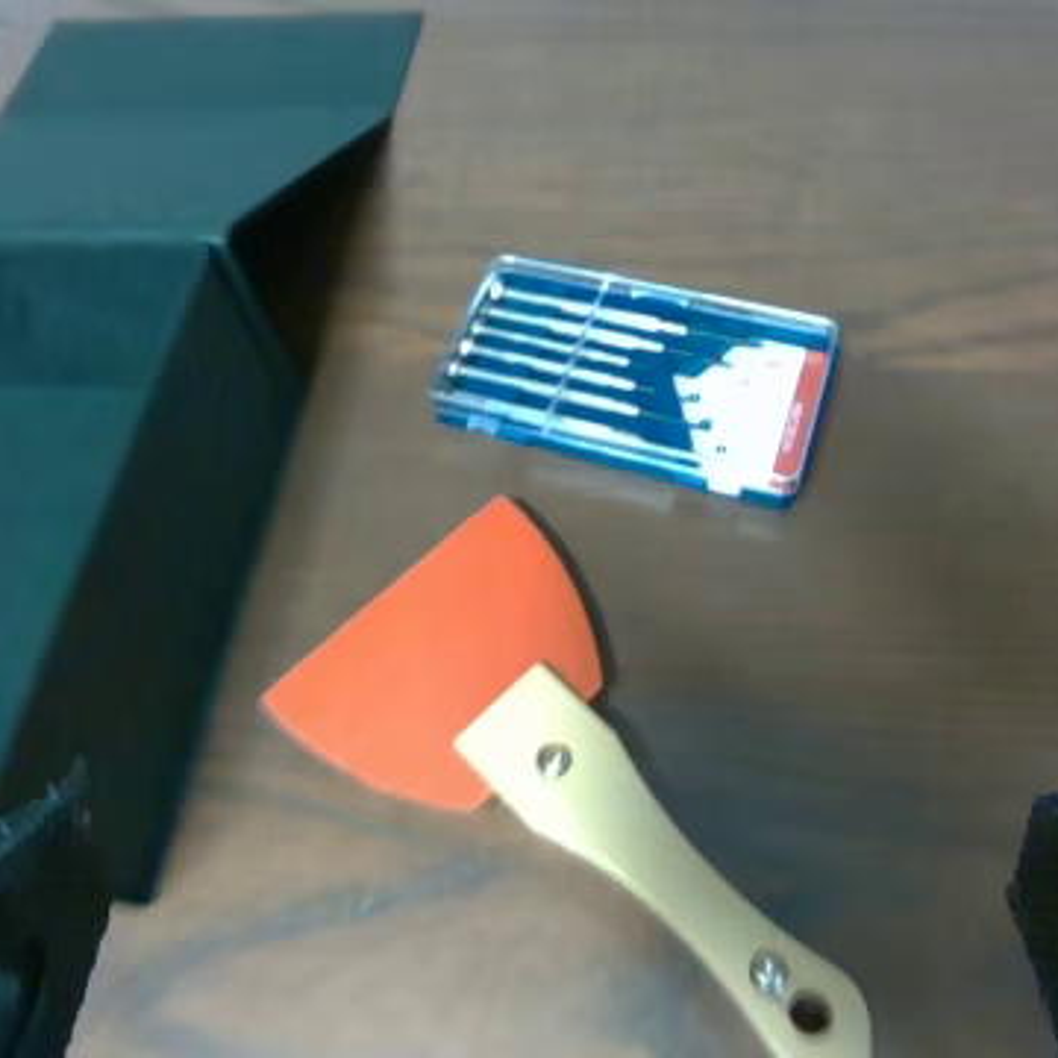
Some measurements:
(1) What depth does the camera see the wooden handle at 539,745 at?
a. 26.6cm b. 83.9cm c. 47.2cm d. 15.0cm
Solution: a
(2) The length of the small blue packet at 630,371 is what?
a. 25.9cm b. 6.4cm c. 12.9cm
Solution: c
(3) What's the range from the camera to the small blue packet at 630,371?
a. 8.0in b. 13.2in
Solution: b
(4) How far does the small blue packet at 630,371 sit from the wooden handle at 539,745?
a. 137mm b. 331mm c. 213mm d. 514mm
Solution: a
